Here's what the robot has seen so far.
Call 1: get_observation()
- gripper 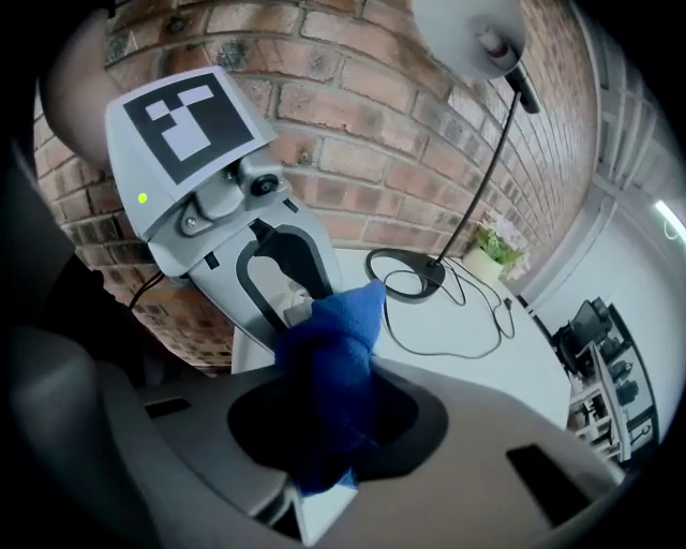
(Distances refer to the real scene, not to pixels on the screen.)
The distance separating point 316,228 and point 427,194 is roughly 291 millimetres.
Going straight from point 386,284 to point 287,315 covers 195 millimetres.
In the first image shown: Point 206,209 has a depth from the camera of 69 millimetres.
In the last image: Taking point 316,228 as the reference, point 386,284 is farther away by 151 millimetres.
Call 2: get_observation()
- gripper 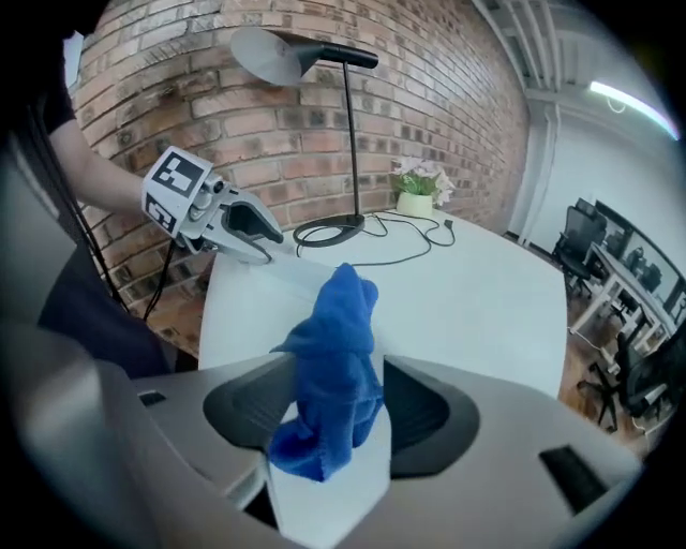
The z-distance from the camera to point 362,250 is 338 millimetres.
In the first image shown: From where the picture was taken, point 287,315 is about 137 millimetres away.
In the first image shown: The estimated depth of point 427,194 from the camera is 298 millimetres.
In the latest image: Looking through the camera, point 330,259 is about 313 millimetres away.
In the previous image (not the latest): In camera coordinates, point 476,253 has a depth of 421 millimetres.
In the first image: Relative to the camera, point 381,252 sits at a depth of 342 millimetres.
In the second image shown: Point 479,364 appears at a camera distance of 135 millimetres.
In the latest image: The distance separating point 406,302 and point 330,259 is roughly 162 millimetres.
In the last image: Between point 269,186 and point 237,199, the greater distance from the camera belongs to point 269,186.
